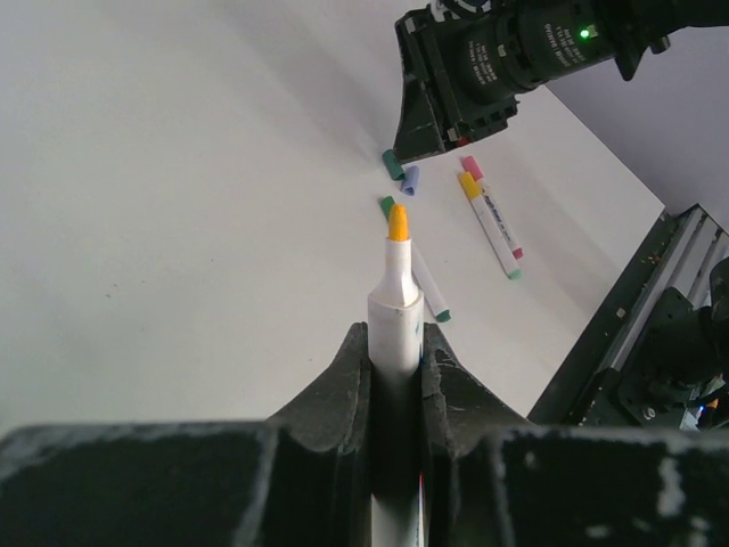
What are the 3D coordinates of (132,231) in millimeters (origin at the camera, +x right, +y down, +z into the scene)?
(-157, -28, 347)

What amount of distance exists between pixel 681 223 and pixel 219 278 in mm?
616

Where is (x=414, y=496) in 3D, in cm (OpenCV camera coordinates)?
(1.2, 5.2, 11.2)

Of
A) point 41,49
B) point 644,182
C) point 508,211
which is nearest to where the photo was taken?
point 41,49

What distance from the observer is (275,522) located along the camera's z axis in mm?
40

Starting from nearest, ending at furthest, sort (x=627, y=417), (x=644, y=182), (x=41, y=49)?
(x=41, y=49)
(x=627, y=417)
(x=644, y=182)

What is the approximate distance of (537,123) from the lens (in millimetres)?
618

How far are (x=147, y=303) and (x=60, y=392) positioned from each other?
0.069 m

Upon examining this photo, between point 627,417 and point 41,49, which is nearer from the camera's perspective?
point 41,49

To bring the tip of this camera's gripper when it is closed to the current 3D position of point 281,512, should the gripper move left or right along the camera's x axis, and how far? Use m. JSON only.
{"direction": "left", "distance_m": 0.018}

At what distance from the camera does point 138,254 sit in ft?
1.117

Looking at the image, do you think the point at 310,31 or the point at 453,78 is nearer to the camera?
the point at 453,78

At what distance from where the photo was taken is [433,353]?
112 millimetres

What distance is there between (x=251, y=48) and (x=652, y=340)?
488 mm

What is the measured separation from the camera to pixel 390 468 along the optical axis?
0.111 metres

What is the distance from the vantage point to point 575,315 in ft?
1.541

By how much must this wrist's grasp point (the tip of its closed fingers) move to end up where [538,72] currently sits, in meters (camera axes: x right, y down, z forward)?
(0.100, -0.146, 0.154)

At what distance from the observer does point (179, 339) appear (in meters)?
0.322

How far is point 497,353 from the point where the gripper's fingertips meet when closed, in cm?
28.4

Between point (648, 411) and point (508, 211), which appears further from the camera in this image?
point (508, 211)

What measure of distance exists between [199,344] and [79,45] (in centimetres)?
27.2

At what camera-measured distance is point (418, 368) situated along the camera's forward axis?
0.364ft

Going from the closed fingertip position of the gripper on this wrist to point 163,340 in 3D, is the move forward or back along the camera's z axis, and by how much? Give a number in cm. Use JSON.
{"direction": "forward", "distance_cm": 16.9}

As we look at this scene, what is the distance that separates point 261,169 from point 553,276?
299mm

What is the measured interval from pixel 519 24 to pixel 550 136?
0.355 metres

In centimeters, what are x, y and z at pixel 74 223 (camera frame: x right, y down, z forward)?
(-18.8, -3.2, 33.4)

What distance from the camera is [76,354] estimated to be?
0.975 feet
